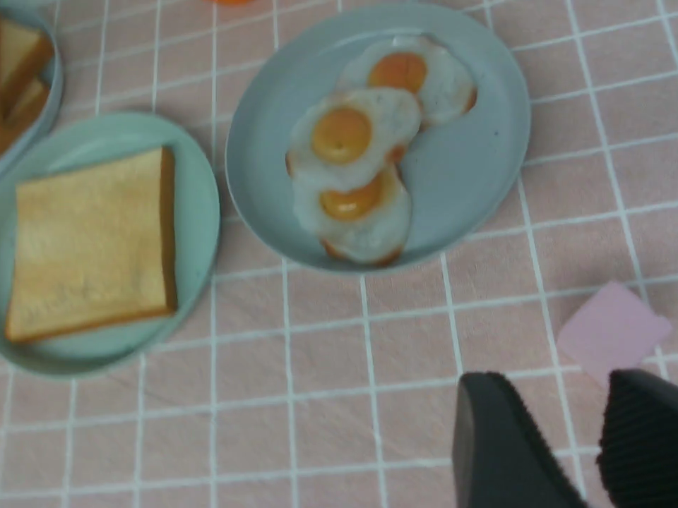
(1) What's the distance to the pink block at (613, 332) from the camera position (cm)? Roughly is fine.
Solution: 29
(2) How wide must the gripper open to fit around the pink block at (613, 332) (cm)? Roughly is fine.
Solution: 4
